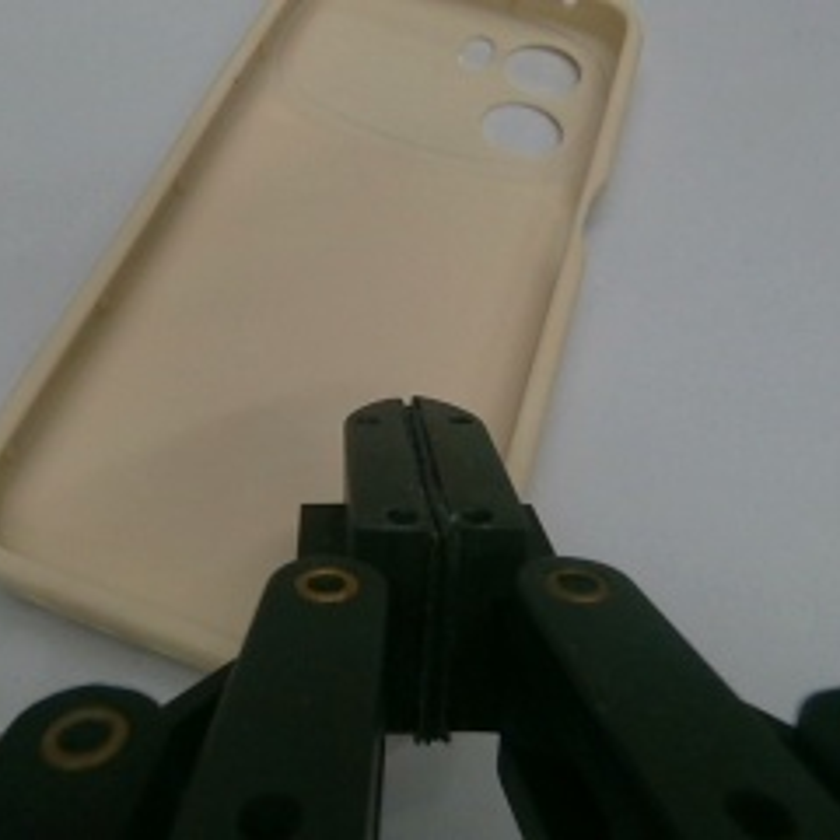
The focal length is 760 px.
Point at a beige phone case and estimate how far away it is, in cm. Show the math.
Position in the image: (337, 271)
Endpoints: (151, 187), (538, 440)
Size in pixels = sqrt((538 - 151)^2 + (440 - 187)^2) = 462 px
True size ≈ 8.8 cm
Distance = focal length * true size / size in pixels = 760 * 8.8 / 462 = 14.5 cm
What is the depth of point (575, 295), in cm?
14.9
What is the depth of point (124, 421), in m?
0.132
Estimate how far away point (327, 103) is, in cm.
17.1
